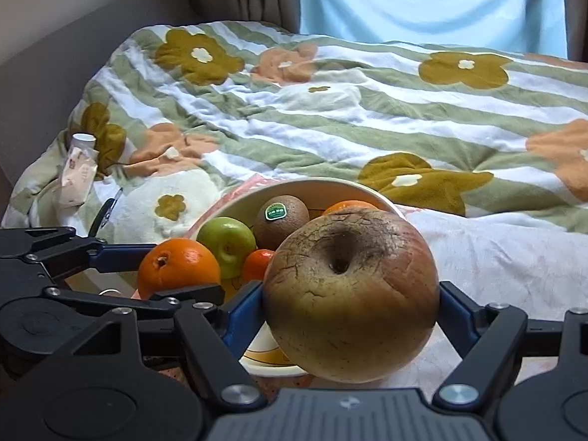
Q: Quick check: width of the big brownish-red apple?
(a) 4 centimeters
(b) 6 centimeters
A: b
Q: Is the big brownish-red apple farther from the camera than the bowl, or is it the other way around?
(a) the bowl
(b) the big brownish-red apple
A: a
